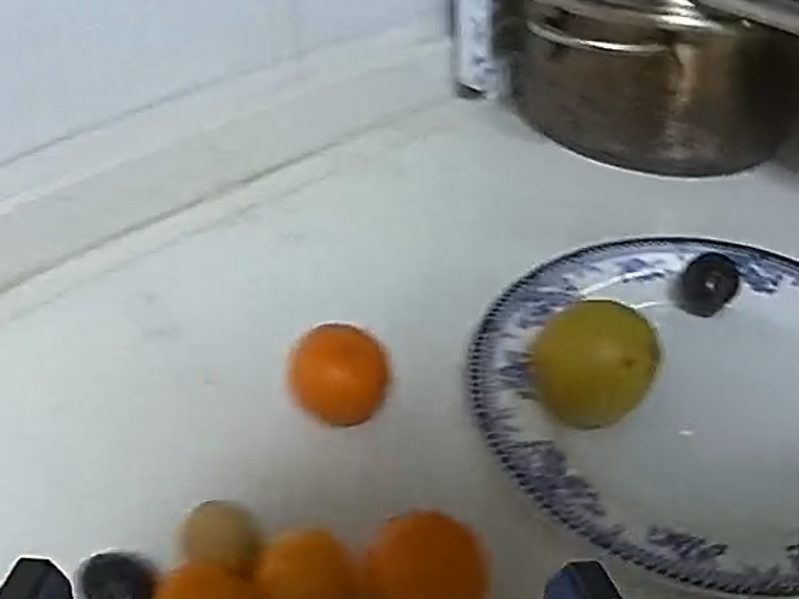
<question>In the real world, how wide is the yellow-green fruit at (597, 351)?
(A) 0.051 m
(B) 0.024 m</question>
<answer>(A)</answer>
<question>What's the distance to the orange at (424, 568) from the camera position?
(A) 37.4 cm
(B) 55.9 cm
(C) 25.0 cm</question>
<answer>(C)</answer>
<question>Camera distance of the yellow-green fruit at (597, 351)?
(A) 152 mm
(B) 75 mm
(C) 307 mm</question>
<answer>(C)</answer>
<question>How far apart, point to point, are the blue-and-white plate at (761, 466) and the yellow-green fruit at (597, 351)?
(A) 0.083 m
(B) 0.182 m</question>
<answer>(A)</answer>
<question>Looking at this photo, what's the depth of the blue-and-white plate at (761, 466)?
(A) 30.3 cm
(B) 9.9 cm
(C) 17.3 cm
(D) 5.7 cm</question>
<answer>(A)</answer>
